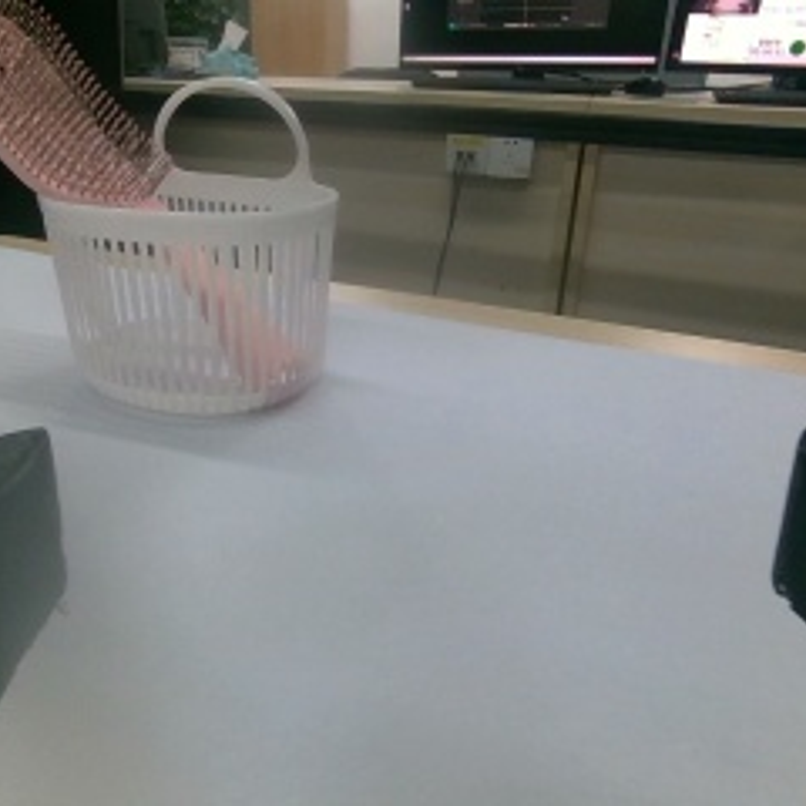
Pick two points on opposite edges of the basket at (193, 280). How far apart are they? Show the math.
True size ~ 12.8 cm
Edge pixels: (57, 282), (333, 222)
Size in the image = sqrt((333 - 57)**2 + (282 - 222)**2) = 282 px
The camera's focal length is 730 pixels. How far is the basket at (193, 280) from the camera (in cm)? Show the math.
Distance = focal length * true size / size in the image = 730 * 12.8 / 282 = 33.1 cm
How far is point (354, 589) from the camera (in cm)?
23.5
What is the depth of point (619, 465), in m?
0.304
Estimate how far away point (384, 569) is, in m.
0.244
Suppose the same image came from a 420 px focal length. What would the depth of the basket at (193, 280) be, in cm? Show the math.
Distance = focal length * true size / size in the image = 420 * 12.8 / 282 = 19.1 cm
